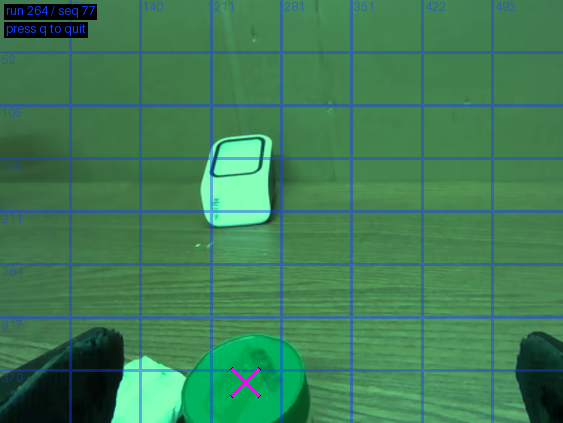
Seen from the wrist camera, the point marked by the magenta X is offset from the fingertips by 41 mm left.
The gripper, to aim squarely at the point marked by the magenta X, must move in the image down.
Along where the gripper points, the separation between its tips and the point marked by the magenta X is 86 mm.
